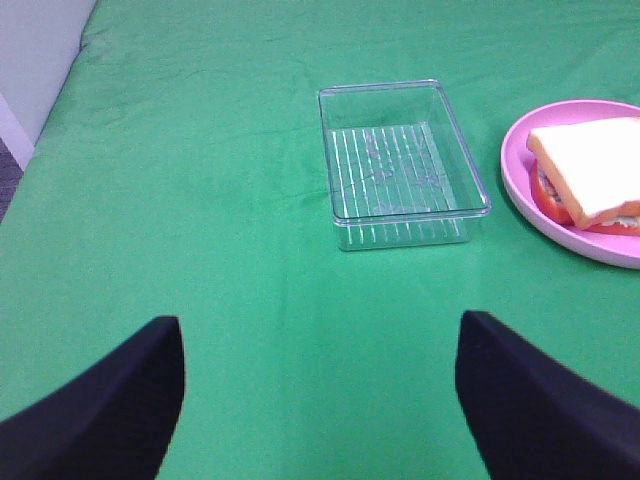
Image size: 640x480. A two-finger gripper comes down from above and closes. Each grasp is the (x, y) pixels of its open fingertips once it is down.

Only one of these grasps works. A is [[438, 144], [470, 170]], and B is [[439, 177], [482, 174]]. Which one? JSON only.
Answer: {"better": "B", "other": "slips"}

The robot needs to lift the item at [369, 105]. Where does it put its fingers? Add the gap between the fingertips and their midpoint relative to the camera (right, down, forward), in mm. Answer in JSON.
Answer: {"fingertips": [[424, 154], [478, 151]], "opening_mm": 54, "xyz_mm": [135, -66, 500]}

